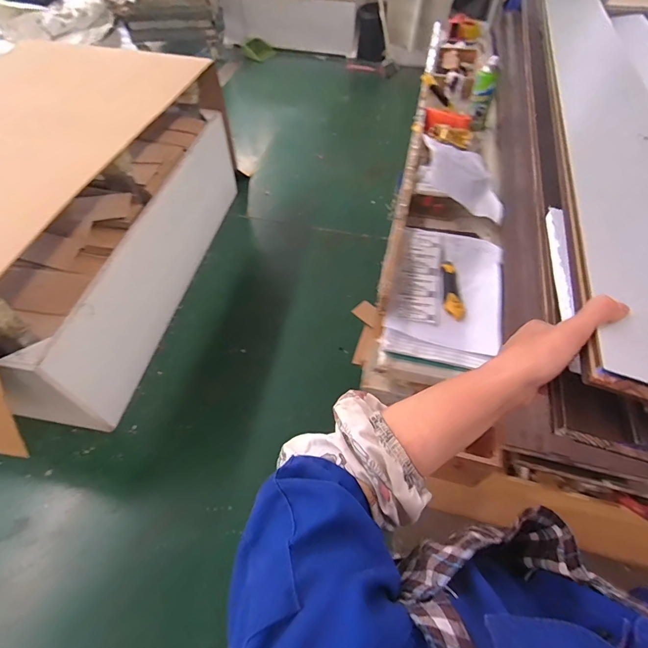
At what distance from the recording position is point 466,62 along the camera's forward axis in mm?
1457

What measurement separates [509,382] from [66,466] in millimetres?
1623

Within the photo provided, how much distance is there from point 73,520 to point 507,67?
7.680 ft

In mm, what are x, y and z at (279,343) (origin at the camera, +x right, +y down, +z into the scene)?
(-234, 104, 1921)

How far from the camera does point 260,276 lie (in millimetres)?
2040

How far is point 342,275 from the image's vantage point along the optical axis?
198.2 cm

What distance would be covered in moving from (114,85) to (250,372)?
1.539 metres

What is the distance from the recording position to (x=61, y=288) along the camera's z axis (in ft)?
4.543

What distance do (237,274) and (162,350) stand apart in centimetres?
57.4

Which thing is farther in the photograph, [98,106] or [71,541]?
[98,106]

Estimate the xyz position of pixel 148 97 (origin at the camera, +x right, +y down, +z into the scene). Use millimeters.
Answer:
(-881, -1136, 1844)

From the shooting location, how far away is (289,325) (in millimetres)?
1961

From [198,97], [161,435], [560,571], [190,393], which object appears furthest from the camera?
[198,97]

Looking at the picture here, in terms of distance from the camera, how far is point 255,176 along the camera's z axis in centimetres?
250.1

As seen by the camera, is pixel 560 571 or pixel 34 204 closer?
pixel 560 571

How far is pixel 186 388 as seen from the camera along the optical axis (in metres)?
1.646

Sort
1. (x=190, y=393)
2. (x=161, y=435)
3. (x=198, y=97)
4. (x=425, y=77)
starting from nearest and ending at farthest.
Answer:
(x=425, y=77) < (x=161, y=435) < (x=190, y=393) < (x=198, y=97)

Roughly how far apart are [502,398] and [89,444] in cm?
158.9

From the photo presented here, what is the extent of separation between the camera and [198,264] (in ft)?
6.396

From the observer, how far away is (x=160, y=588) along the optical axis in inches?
49.97

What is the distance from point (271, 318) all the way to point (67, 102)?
1.394 m

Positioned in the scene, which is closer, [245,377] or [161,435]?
[161,435]

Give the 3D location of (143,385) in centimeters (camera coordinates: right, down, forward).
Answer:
(-77.5, 26.2, 158.2)
